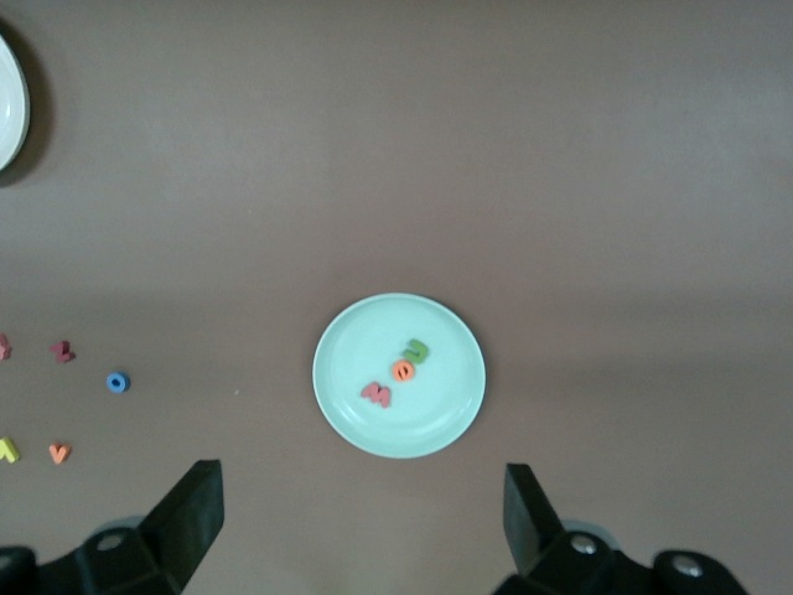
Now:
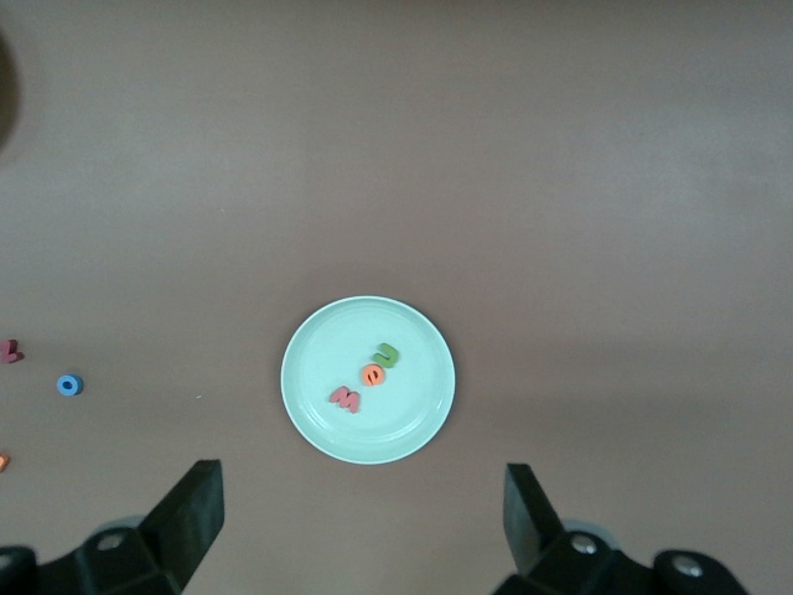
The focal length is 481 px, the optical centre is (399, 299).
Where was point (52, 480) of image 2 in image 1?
[109, 469]
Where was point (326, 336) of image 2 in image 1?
[356, 333]
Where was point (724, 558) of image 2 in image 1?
[772, 553]
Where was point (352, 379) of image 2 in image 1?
[383, 375]
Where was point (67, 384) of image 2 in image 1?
[116, 382]
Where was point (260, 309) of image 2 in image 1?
[291, 307]
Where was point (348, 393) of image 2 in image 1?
[379, 388]
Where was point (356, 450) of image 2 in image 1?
[388, 444]
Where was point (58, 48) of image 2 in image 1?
[85, 59]
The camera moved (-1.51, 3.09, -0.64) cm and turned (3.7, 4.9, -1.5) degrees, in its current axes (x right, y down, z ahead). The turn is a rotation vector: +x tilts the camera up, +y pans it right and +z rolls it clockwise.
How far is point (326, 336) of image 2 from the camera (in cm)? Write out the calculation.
Match in image 1: (356, 333)
Lens distortion: small
With the camera's turn undone = (356, 333) rotated by (-3.7, -4.9, 1.5) degrees = (312, 363)
Shift in y = 363 - 336 = 27 px
Pixels from centre = 363 - 299 = 64 px
Depth = (focal length · move down - pixels from centre · move ahead) / shift = (481 · 3.09 - 64 · (-0.64)) / 27 = (1486.29 - (-40.96)) / 27 = 1527.25 / 27 = 56.6 cm
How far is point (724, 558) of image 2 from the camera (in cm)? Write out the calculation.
Match in image 1: (772, 553)
Lens distortion: small
With the camera's turn undone = (772, 553) rotated by (-3.7, -4.9, 1.5) degrees = (715, 586)
Shift in y = 586 - 558 = 28 px
Pixels from centre = 586 - 299 = 287 px
Depth = (focal length · move down - pixels from centre · move ahead) / shift = (481 · 3.09 - 287 · (-0.64)) / 28 = (1486.29 - (-183.68)) / 28 = 1669.97 / 28 = 59.6 cm
